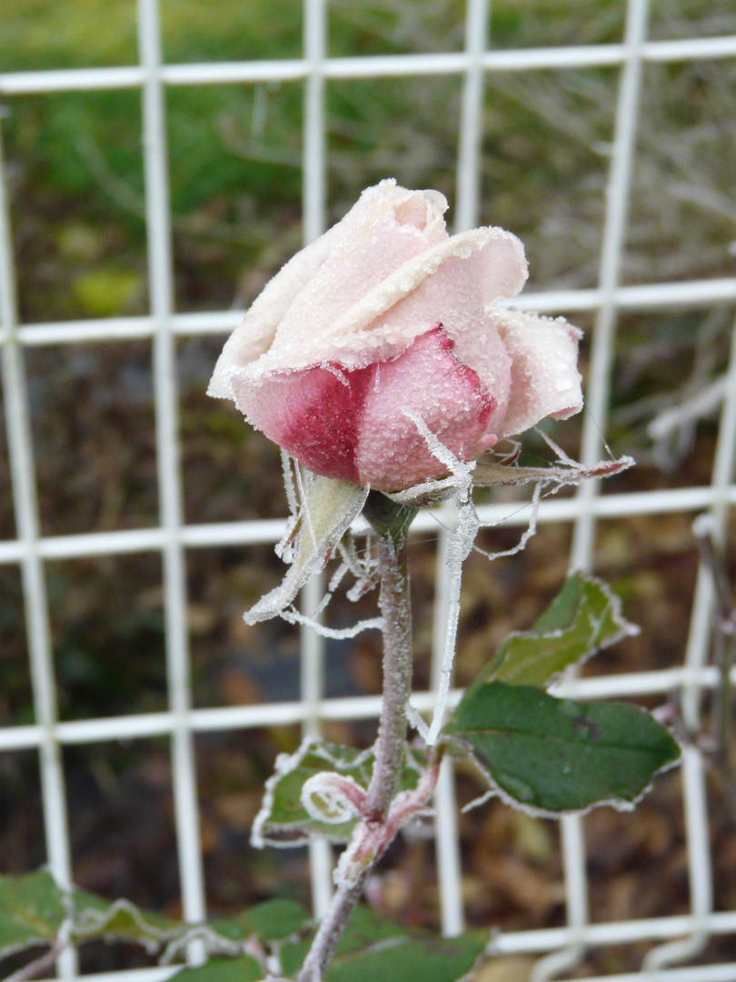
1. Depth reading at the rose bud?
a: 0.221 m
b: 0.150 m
a
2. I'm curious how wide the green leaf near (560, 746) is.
0.019 m.
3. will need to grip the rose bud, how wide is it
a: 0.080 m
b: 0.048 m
b
